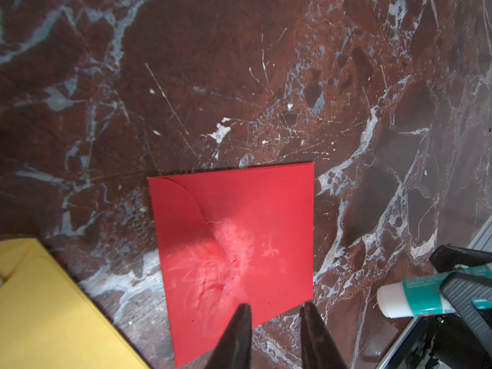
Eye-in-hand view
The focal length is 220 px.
Seen from the camera, does reaching the white cap at (394, 307) from its right put the hand between the yellow envelope and the white cap at (394, 307)? No.
A speaker who always confuses left and right asks for 'the left one' of the white cap at (394, 307) and the yellow envelope in this picture. Which do they actually want, the yellow envelope or the white cap at (394, 307)? The white cap.
Assuming they are the same real size, which would fill less of this camera's frame, the yellow envelope or the white cap at (394, 307)? The white cap.
